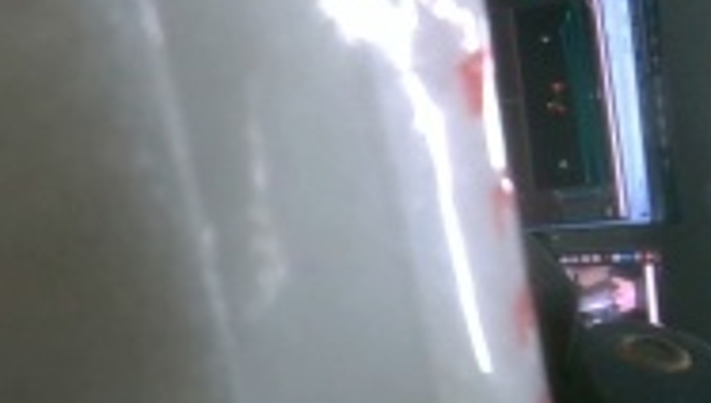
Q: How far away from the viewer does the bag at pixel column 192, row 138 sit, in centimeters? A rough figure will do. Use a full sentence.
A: The distance from the camera to the bag at pixel column 192, row 138 is 5 centimetres.
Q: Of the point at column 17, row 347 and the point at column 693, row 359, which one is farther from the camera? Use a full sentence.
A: In this photo, of the point at column 693, row 359 and the point at column 17, row 347, the more distant one is the point at column 693, row 359.
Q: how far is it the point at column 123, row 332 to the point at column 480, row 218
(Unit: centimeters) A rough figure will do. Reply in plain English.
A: Straight-line distance, the point at column 123, row 332 to the point at column 480, row 218: 3 centimetres.
